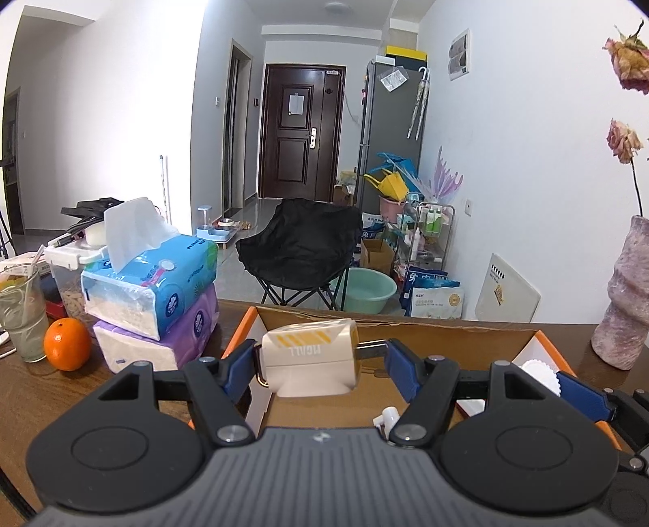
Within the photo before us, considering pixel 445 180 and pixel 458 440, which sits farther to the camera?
pixel 445 180

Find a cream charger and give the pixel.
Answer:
(310, 356)

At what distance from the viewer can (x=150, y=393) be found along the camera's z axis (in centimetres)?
7.2

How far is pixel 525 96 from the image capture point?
93.2 centimetres

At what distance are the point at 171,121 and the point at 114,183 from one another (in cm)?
83.4

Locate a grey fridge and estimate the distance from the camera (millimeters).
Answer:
(389,133), 2546 millimeters

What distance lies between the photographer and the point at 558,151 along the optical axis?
78.0cm

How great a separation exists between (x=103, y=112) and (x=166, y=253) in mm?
2952

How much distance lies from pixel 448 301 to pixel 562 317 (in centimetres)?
76.1

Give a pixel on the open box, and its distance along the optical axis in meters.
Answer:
(406, 324), 0.294 meters

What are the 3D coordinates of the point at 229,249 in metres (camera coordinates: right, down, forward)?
(-0.808, -0.176, 2.542)

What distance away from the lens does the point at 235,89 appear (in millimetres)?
3121

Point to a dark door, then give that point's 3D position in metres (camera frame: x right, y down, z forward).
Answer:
[298,129], at (-0.355, -2.047, 4.078)

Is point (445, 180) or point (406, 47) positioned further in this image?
point (406, 47)

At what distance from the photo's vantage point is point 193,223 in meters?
2.499

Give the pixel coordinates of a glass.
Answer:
(22, 311)

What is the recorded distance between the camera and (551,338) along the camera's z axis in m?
0.391

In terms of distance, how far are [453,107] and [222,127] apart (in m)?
2.283

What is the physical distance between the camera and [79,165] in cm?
219.7

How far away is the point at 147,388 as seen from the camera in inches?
2.92

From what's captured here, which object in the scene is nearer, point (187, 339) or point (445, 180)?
point (187, 339)

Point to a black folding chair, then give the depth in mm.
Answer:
(299, 247), 1566 mm

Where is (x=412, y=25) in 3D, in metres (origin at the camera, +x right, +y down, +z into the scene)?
(1.004, -2.758, 2.475)
